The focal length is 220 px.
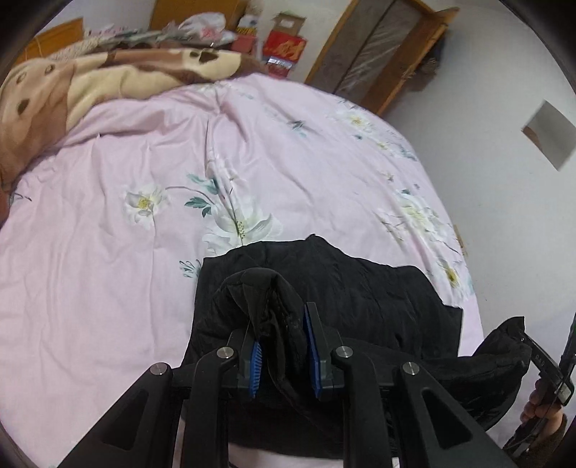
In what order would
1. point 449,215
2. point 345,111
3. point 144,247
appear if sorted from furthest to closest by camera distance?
point 449,215 → point 345,111 → point 144,247

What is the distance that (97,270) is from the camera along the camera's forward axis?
23.2cm

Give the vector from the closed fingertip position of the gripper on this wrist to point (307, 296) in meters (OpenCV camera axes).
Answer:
(0.030, 0.023, 0.138)

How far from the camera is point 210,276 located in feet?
0.881

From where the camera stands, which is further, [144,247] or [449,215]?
[449,215]

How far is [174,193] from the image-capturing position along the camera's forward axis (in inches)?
13.01

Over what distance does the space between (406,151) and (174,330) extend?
3.089ft

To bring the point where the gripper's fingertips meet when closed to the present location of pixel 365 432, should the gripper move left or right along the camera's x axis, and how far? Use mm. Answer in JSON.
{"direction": "right", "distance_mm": 22}

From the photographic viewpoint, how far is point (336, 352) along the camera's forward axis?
7.4 centimetres

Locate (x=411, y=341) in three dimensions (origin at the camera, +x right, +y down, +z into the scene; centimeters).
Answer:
(20.3, 14.5, 28.9)

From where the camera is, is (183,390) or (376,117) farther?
(376,117)

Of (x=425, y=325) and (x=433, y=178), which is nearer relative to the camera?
(x=425, y=325)

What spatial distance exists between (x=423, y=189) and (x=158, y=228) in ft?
2.418

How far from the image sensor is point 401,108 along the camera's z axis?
6.236 ft

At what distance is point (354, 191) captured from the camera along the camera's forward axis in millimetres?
489

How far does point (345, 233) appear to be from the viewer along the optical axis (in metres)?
0.422

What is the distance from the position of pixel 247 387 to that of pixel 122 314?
262 millimetres

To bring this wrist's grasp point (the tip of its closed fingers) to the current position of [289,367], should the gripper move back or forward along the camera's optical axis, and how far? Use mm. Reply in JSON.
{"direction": "back", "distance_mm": 46}

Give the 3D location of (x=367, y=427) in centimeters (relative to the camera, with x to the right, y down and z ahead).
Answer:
(2.2, 4.7, 4.2)

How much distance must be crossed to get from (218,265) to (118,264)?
151 mm

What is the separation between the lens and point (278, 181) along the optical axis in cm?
42.0

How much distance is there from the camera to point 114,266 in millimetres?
246

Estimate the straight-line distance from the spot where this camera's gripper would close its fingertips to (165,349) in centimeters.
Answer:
19.8

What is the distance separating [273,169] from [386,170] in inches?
15.24

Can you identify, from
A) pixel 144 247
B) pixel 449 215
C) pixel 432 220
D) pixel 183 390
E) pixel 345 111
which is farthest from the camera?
pixel 449 215

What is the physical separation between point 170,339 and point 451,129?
213.0 cm

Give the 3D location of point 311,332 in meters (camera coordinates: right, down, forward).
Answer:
(0.012, 0.035, 0.089)
